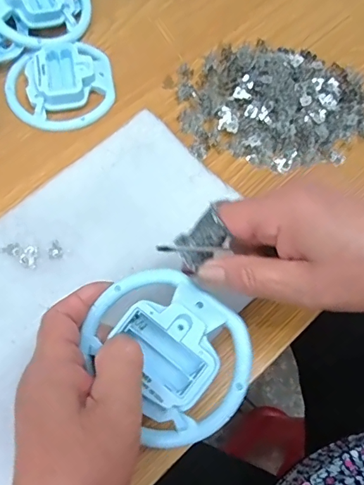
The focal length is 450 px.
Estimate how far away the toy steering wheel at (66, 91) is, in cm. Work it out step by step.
Endpoints: (4, 86), (114, 86)
Real span ≈ 10.2 cm
Span in the image = 114 − 4 = 110 px
Depth = focal length × real span / span in the image = 450 × 10.2 / 110 = 41.7 cm
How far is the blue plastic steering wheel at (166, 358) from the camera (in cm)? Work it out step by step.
Endpoints: (116, 281), (223, 426)
Real span ≈ 10.7 cm
Span in the image = √((223 − 116)² + (426 − 281)²) = 180 px
Depth = focal length × real span / span in the image = 450 × 10.7 / 180 = 26.8 cm
